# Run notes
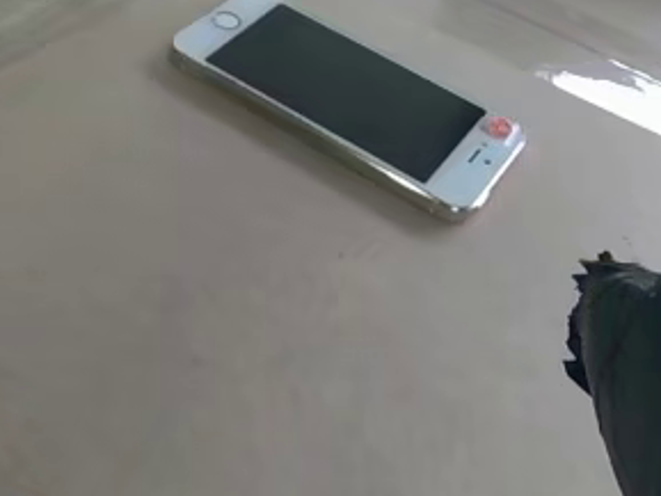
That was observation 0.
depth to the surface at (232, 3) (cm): 32.6
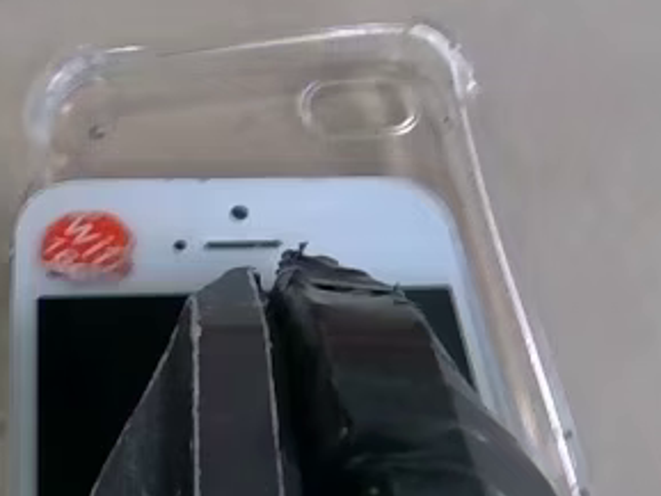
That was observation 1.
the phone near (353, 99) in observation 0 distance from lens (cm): 30.6
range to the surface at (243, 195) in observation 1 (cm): 11.4
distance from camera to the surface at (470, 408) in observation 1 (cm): 6.8
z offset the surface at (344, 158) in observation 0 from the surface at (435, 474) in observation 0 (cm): 6.5
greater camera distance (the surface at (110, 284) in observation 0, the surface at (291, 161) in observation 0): surface at (291, 161) in observation 0
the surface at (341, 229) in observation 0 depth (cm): 27.3
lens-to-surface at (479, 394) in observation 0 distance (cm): 24.4
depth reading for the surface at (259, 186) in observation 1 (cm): 11.4
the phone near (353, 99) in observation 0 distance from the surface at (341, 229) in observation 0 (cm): 5.5
